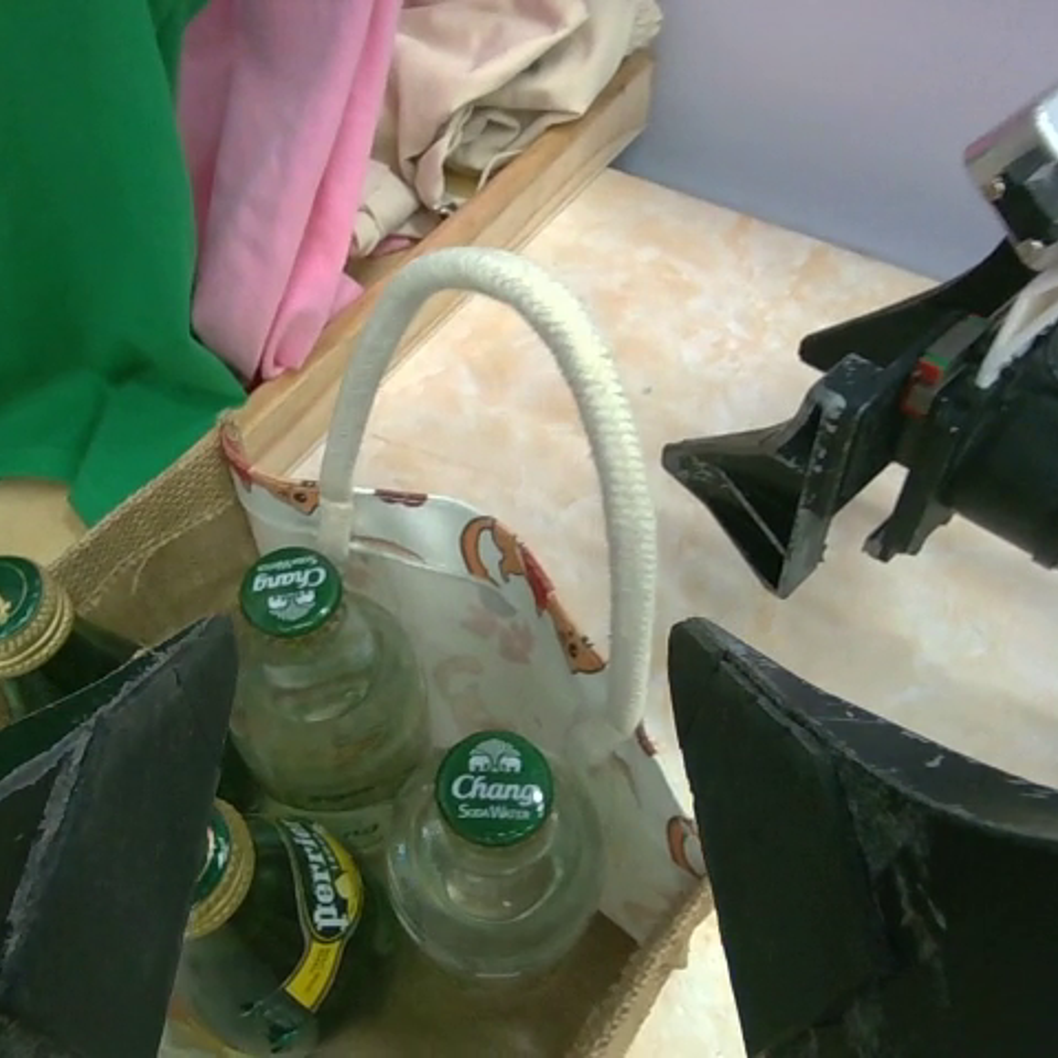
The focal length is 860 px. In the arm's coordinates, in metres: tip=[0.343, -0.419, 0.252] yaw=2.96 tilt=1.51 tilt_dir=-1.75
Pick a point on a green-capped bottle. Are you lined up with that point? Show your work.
Green-capped bottle: pixel (497, 865)
Where the gripper would land if lowered straight down: (471, 762)
Offset right in the image ≈ 0.004 m
Offset up in the image ≈ -0.017 m
Image right, in the arm's axes = (cos(yaw), sin(yaw)) = (cos(2.96), sin(2.96)) = (-0.984, 0.181)
Image up, in the arm's axes = (-sin(yaw), cos(yaw)) = (-0.181, -0.984)
Move = offset right × image right + offset up × image up = 0.004 × (-0.984, 0.181) + (-0.017) × (-0.181, -0.984) = (-0.001, 0.017) m
New position = tip + move = (0.343, -0.419) + (-0.001, 0.017) = (0.342, -0.402) m
Distance to move = √((-0.001)² + 0.017²) = 0.017 m
Lined up (within 0.02 m)? 0.017 < 0.02, so yes
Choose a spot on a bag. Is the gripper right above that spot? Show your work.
Bag: pixel (508, 660)
Where the gripper would land if lowered straight down: (471, 762)
Offset right in the image ≈ 0.008 m
Offset up in the image ≈ 0.066 m
Image right, in the arm's axes = (cos(yaw), sin(yaw)) = (cos(2.96), sin(2.96)) = (-0.984, 0.181)
Image up, in the arm's axes = (-sin(yaw), cos(yaw)) = (-0.181, -0.984)
Move = offset right × image right + offset up × image up = 0.008 × (-0.984, 0.181) + 0.066 × (-0.181, -0.984) = (-0.020, -0.063) m
New position = tip + move = (0.343, -0.419) + (-0.020, -0.063) = (0.323, -0.482) m
Distance to move = √((-0.020)² + (-0.063)²) = 0.066 m
Lined up (within 0.02 m)? 0.066 ≥ 0.02, so no
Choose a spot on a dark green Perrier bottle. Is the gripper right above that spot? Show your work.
Dark green Perrier bottle: pixel (7, 618)
Where the gripper would land if lowered straight down: (471, 762)
Offset right in the image ≈ -0.107 m
Offset up in the image ≈ 0.028 m
Image right, in the arm's axes = (cos(yaw), sin(yaw)) = (cos(2.96), sin(2.96)) = (-0.984, 0.181)
Image up, in the arm's axes = (-sin(yaw), cos(yaw)) = (-0.181, -0.984)
Move = offset right × image right + offset up × image up = -0.107 × (-0.984, 0.181) + 0.028 × (-0.181, -0.984) = (0.100, -0.047) m
New position = tip + move = (0.343, -0.419) + (0.100, -0.047) = (0.443, -0.466) m
Distance to move = √(0.100² + (-0.047)²) = 0.110 m
Lined up (within 0.02 m)? 0.110 ≥ 0.02, so no
